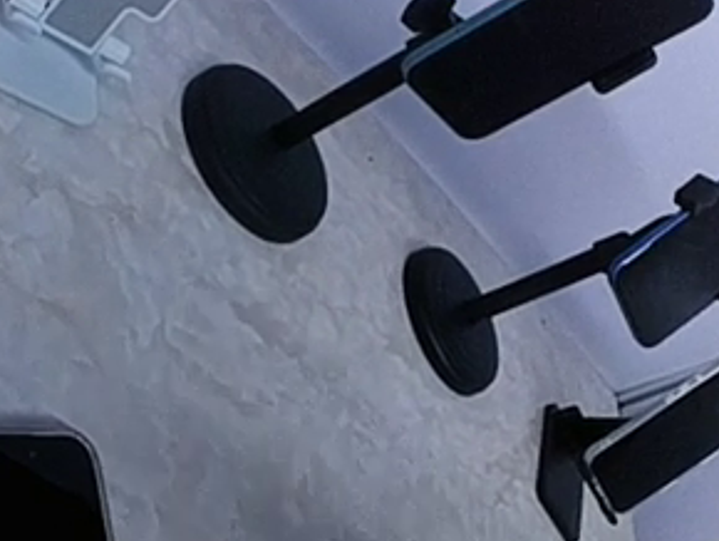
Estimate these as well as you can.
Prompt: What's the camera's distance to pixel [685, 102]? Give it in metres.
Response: About 0.708 m.

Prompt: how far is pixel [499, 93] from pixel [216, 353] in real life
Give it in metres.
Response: About 0.185 m.

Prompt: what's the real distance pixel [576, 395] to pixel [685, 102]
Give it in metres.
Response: About 0.307 m.

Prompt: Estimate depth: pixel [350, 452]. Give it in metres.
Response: About 0.476 m.

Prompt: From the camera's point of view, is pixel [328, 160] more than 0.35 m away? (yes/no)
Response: Yes.

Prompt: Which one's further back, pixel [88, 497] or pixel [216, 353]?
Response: Pixel [216, 353].

